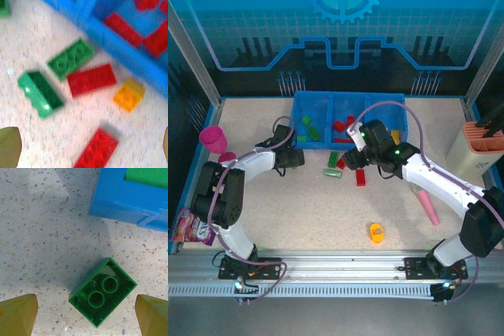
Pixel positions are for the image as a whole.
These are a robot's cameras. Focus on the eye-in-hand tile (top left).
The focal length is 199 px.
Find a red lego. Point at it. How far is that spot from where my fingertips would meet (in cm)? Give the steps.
Where the fingertips would meet: pixel (92, 136), depth ≈ 9.3 cm
Red lego: pixel (95, 154), depth ≈ 24.1 cm
Ahead = object depth − fingertip depth = 24.1 − 9.3 = 14.8 cm
Right of the fingertips ≈ 0.6 cm
Down from the fingertips ≈ 7.7 cm
Total distance = √(ahead² + right² + down²) = √(14.8² + 0.6² + 7.7²) = 16.7 cm
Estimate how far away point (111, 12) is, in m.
0.32
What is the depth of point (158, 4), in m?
0.34
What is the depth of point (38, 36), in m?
0.31
